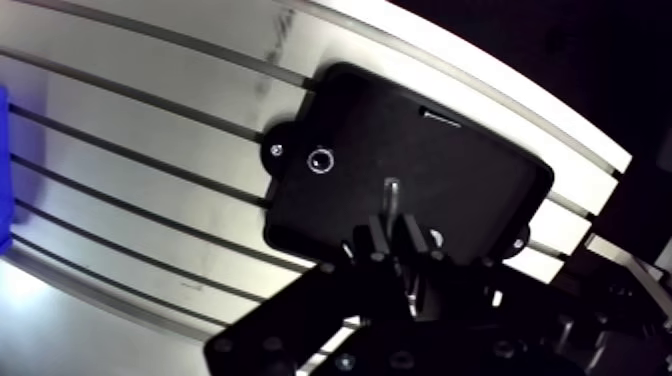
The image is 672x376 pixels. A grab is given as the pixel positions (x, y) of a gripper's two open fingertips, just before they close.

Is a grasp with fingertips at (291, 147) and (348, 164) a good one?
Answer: Yes

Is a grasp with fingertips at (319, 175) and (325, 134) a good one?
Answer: Yes

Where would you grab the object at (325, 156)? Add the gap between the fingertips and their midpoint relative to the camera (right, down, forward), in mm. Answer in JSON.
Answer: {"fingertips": [[293, 156], [349, 154]], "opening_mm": 39, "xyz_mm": [0, -26, 270]}

